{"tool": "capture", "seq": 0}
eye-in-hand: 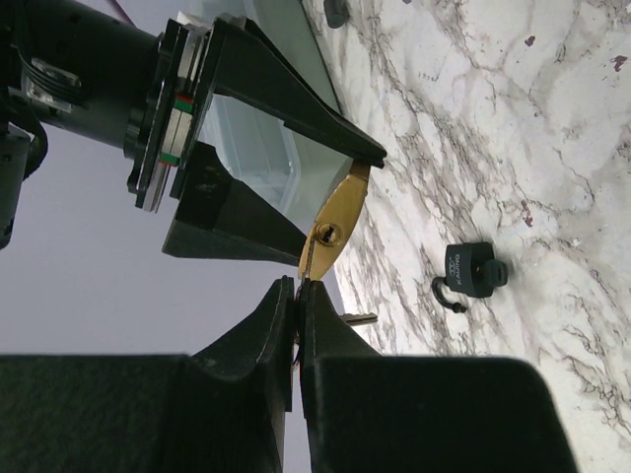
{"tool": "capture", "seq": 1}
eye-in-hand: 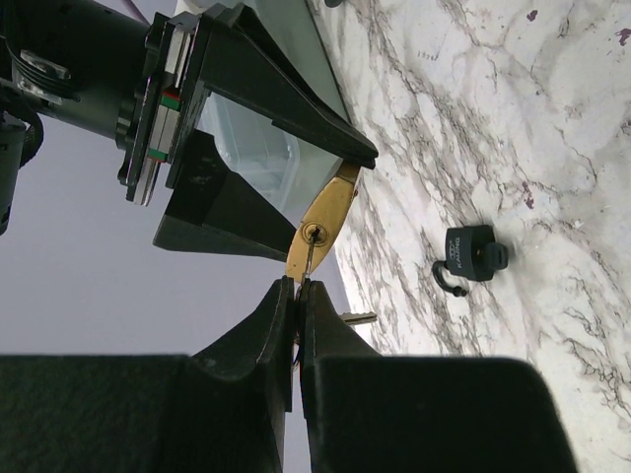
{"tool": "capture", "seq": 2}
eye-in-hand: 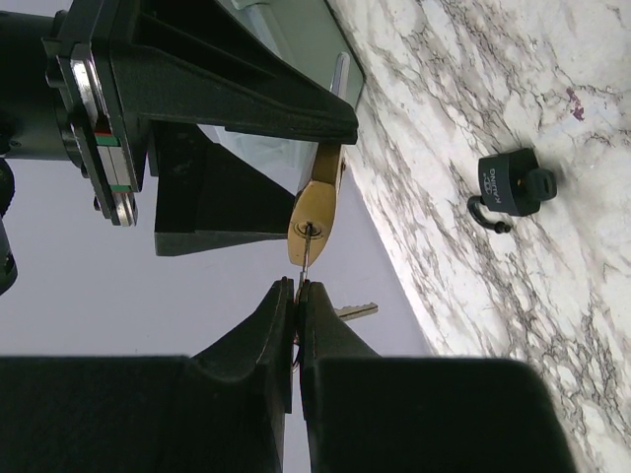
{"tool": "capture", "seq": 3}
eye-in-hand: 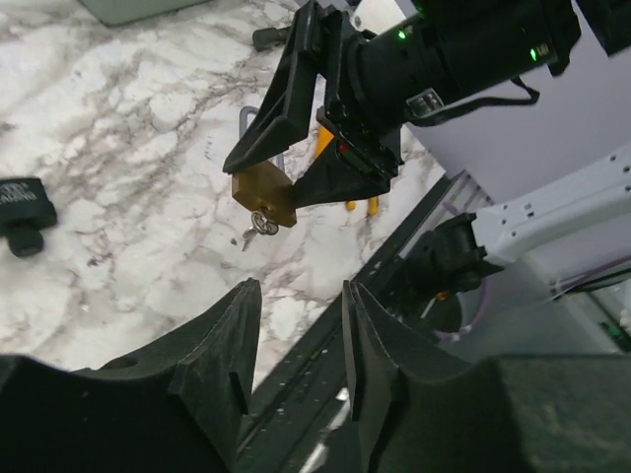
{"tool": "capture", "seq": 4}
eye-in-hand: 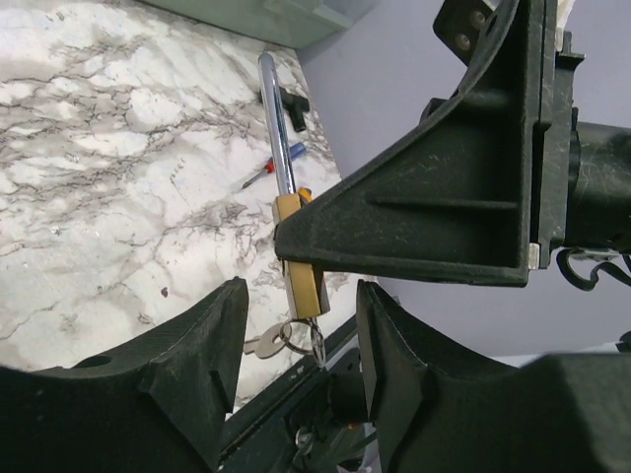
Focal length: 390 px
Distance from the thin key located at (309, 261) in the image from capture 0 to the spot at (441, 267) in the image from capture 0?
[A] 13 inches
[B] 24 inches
A
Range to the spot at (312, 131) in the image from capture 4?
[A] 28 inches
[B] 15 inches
A
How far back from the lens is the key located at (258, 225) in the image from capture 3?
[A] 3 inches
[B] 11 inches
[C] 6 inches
B
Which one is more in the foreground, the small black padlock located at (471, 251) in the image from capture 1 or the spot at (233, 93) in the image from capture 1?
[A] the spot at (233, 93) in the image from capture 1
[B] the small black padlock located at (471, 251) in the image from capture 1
A
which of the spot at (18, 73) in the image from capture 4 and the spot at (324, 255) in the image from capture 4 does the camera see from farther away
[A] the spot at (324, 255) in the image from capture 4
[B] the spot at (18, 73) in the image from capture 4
B
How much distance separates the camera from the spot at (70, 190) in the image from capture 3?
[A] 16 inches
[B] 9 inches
A
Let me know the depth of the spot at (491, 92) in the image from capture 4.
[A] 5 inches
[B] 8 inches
A
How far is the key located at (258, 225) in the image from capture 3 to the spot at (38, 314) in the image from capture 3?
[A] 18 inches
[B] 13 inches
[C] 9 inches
C
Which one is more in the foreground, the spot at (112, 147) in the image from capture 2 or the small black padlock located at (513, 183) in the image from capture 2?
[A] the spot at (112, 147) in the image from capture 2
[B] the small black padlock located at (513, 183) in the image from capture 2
A
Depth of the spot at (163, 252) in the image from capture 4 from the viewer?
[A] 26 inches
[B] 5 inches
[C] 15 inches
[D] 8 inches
C
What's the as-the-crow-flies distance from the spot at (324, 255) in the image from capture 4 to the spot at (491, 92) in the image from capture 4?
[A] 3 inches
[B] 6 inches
A
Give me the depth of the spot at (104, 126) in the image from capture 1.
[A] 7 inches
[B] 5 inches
A
